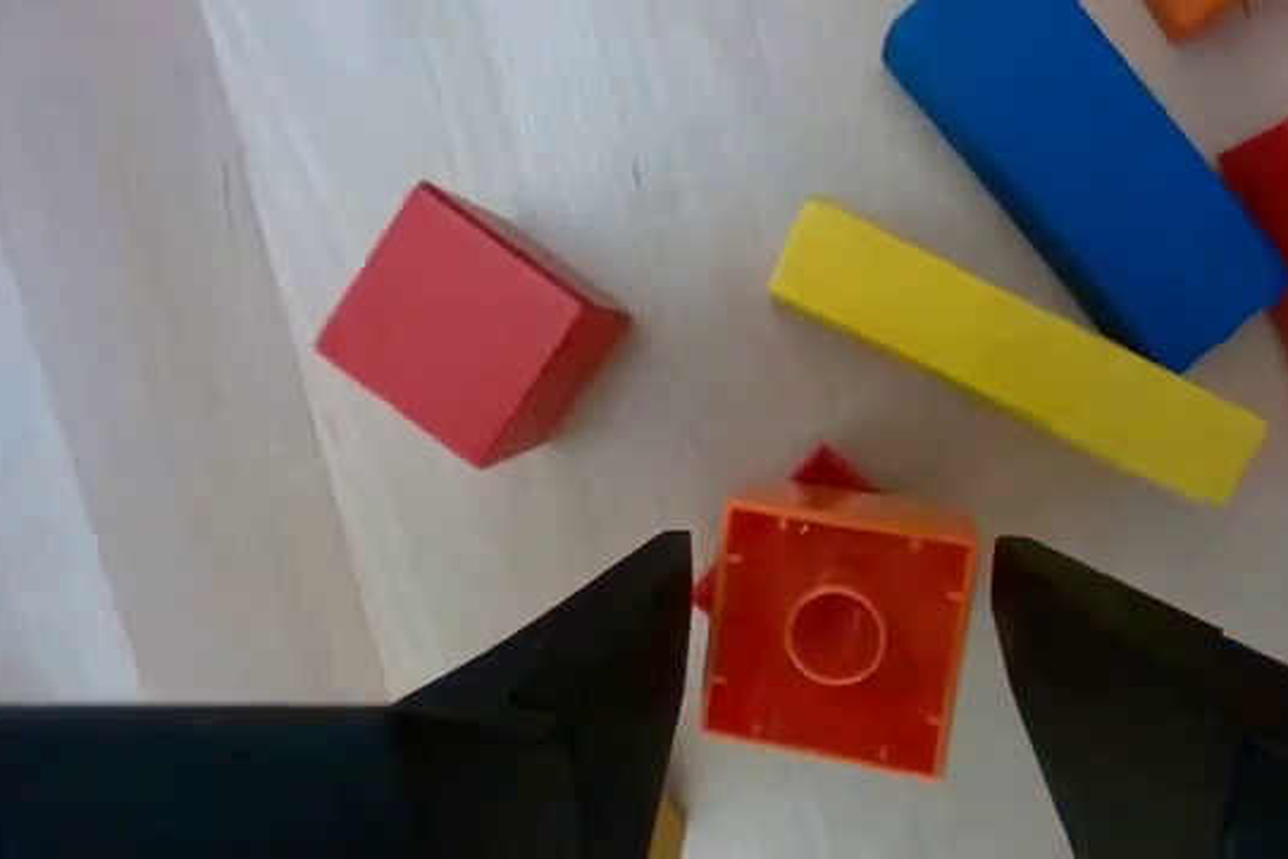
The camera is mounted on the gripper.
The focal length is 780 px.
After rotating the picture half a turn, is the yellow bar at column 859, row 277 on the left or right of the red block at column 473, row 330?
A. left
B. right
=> A. left
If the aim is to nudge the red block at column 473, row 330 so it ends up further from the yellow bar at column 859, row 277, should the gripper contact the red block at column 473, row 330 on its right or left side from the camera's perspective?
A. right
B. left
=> A. right
